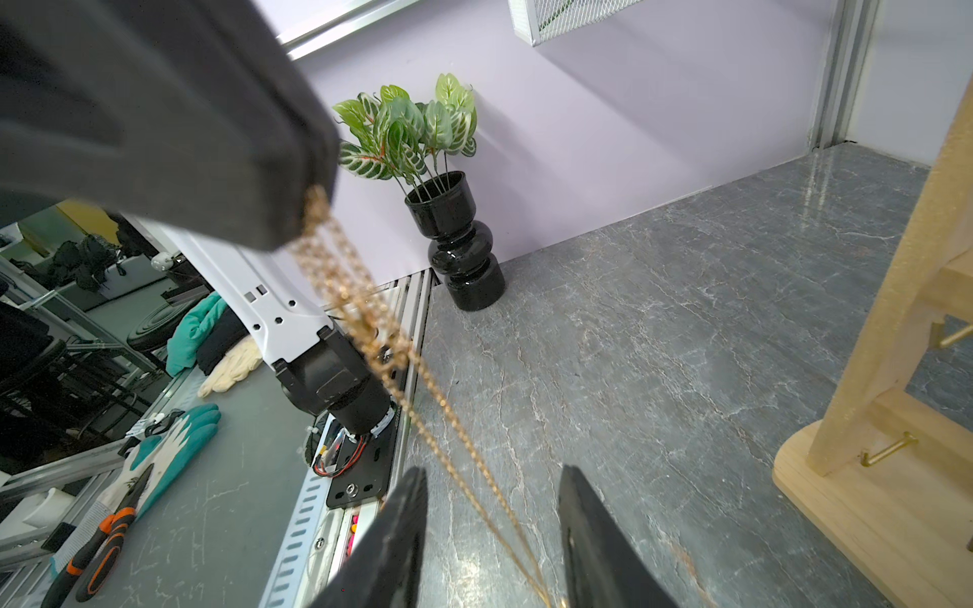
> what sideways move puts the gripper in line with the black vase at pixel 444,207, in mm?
62 millimeters left
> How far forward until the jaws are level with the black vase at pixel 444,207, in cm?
Roughly 38.2 centimeters
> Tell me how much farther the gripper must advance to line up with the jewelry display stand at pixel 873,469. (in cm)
Roughly 9.9 centimeters
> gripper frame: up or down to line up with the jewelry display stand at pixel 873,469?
Down
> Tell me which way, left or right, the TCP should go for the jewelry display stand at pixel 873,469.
Right
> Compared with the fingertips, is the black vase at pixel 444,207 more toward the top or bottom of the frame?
Top
